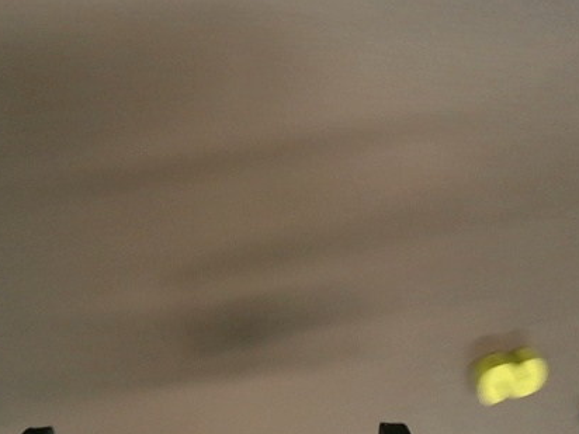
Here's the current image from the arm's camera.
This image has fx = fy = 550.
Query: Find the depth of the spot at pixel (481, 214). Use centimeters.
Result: 19.4 cm
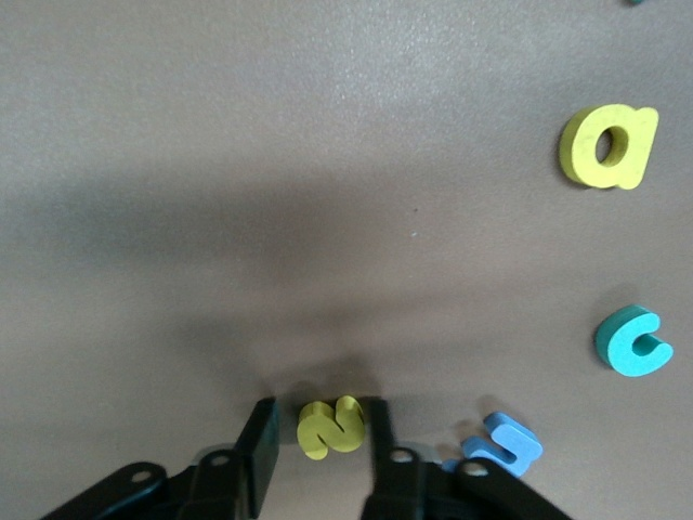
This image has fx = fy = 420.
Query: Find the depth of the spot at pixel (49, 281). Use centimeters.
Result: 13.5 cm
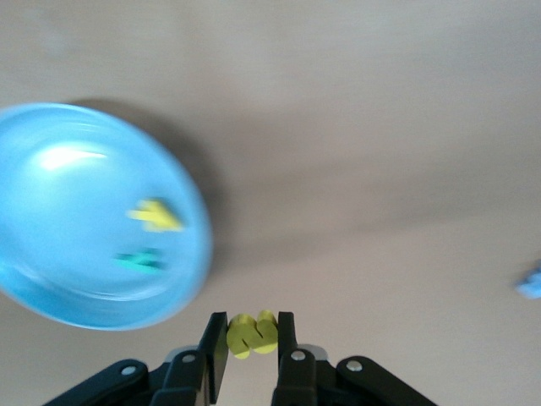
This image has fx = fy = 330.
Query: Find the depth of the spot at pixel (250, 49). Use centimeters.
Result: 22.8 cm
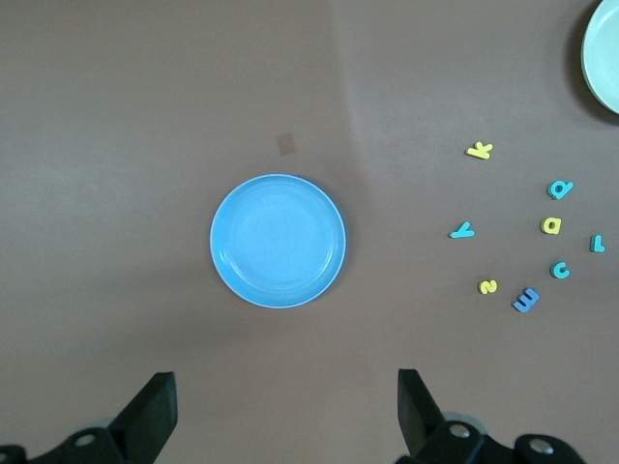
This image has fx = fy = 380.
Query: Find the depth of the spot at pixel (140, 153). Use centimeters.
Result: 55.3 cm
